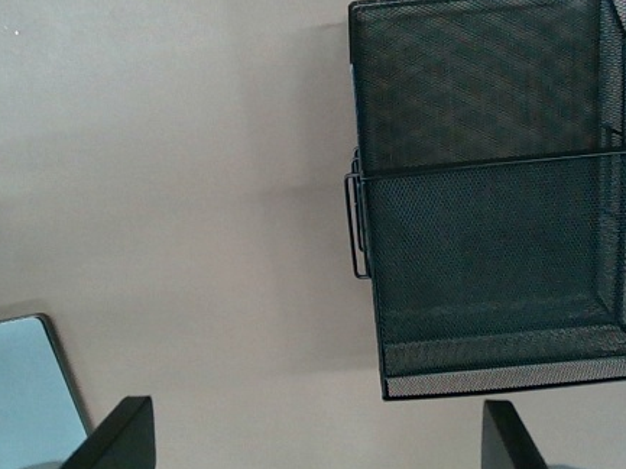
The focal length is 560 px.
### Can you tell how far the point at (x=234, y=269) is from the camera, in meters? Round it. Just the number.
0.62

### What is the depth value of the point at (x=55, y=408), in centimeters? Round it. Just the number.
69

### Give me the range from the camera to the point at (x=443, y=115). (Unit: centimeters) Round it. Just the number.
55

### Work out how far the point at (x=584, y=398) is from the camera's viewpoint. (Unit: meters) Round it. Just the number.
0.64

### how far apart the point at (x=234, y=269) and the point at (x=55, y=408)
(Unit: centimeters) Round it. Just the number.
28

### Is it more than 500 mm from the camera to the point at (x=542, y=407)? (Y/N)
Y.

